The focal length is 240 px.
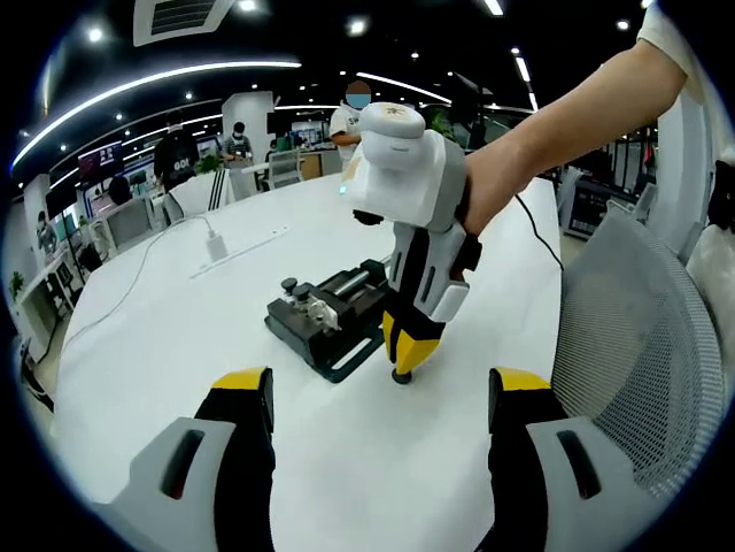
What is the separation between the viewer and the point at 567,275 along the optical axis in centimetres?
33.5

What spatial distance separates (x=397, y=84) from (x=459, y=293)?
6.138 meters

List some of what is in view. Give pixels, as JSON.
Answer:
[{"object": "grey mesh chair", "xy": [643, 346]}]

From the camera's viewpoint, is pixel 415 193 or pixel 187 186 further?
pixel 187 186

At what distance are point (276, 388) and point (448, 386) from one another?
0.542 feet

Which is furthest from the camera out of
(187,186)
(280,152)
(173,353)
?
(280,152)

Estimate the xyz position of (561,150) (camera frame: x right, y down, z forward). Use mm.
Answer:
(133, -85, 121)

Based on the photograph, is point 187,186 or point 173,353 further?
point 187,186

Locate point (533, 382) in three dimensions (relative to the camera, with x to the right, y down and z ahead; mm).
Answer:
(69, 49, 81)

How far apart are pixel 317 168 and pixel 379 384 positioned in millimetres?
4893

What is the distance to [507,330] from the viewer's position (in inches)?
10.05

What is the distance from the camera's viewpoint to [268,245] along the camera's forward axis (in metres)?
0.503

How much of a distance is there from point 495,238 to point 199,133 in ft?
21.105

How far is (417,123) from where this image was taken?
109 mm

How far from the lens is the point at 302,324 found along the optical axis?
22.2cm

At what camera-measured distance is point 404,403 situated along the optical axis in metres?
0.191

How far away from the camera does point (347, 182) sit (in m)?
0.139

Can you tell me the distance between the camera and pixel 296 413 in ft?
0.592
